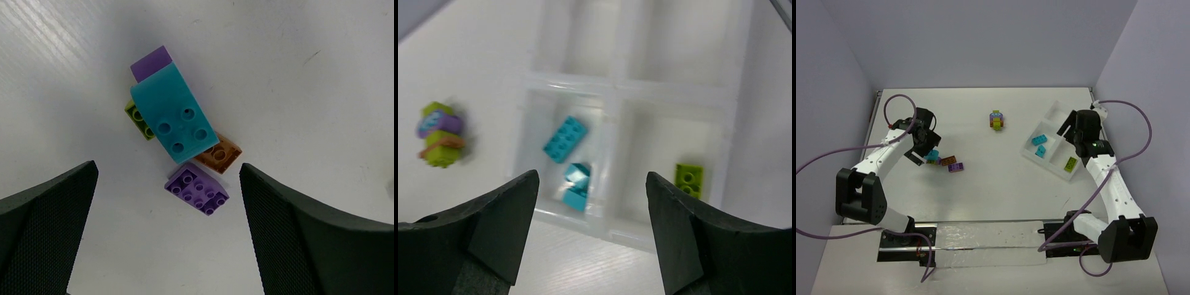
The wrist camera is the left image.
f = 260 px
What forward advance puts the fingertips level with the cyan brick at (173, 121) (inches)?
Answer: 0.9 inches
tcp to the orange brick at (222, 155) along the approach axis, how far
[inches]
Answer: 2.7 inches
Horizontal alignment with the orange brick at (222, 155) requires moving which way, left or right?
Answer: Right
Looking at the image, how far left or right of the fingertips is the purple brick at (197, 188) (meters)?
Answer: Right by 0.024 meters
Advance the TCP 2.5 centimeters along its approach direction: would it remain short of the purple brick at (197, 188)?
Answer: Yes
